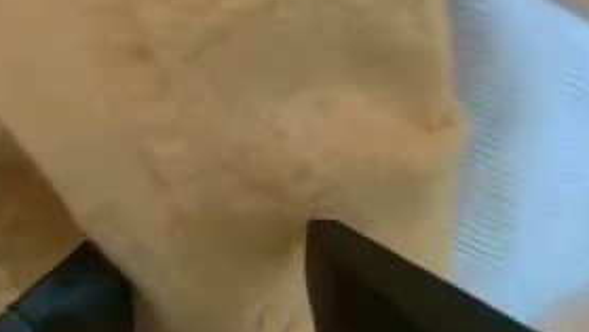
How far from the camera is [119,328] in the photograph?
3.57 inches

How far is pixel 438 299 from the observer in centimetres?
8.2

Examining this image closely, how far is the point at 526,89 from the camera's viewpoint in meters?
0.175

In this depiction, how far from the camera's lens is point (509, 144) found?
0.577 ft

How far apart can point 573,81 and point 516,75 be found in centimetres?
1.4

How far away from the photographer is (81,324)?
6.8 cm

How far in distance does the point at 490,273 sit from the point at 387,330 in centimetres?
10.7

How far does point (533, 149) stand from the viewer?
0.581 feet

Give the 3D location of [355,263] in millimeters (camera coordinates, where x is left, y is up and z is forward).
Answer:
(-7, -12, 91)

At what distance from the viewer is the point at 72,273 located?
0.079 m

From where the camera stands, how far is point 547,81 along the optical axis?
0.176 meters

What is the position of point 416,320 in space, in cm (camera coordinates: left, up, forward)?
(-1.2, -1.6, 7.7)

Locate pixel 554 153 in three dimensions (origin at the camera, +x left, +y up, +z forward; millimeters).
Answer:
(-60, 3, 178)

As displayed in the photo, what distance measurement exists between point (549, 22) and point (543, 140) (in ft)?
0.092

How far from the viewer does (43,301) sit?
0.071 meters
